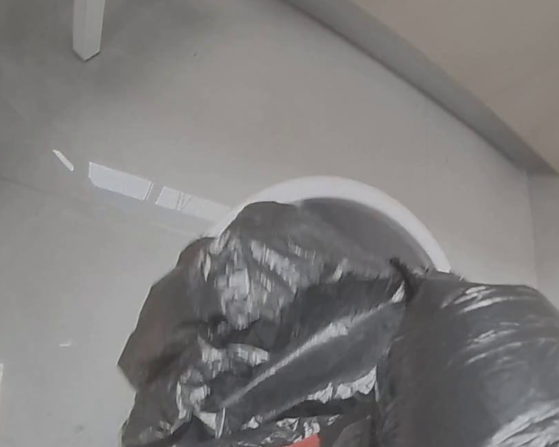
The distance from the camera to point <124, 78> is 44.4 centimeters.
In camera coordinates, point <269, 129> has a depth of 52.7 centimeters.
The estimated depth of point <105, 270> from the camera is 38.1 centimeters.
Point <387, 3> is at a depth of 50.7 centimeters.
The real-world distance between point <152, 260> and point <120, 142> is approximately 14.5 centimeters.
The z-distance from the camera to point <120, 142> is 42.3 centimeters.
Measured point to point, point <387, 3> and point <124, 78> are 40.3 centimeters apart.
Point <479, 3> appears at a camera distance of 45.1 centimeters.
